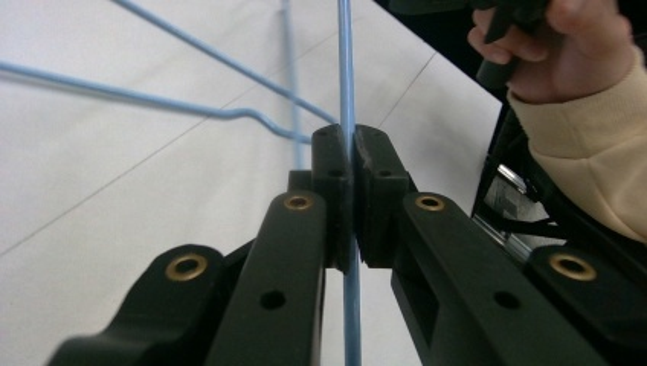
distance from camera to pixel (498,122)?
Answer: ~0.398 m
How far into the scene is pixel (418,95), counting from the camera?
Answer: ~0.343 m
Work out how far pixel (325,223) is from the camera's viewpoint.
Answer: ~0.075 m
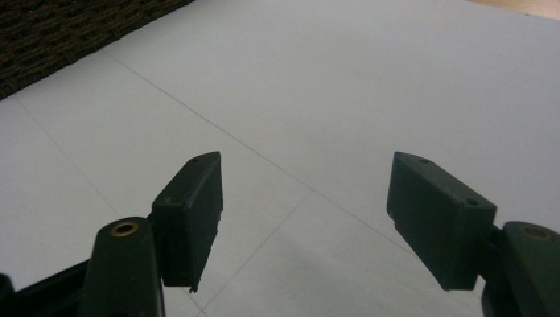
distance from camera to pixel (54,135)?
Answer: ~0.233 m
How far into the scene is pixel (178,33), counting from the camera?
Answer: ~0.318 m
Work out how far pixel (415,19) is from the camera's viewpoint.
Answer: ~0.301 m
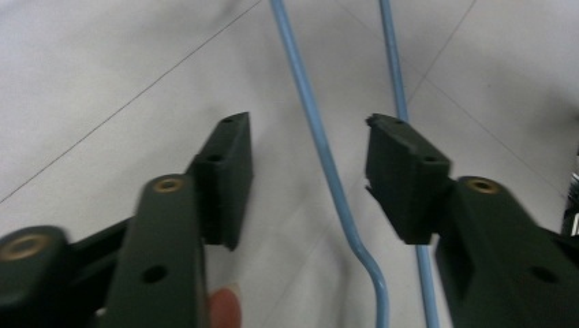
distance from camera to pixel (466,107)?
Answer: ~0.170 m
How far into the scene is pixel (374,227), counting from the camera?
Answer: ~0.129 m
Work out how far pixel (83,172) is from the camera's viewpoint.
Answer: ~0.103 m
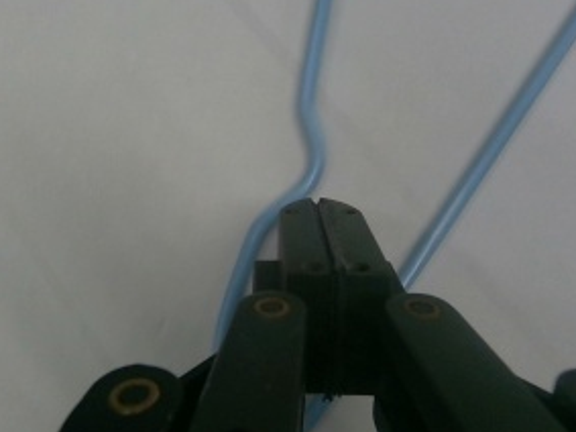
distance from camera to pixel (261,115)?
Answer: ~0.128 m
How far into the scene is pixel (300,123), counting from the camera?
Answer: ~0.127 m
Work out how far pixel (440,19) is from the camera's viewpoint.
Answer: ~0.131 m
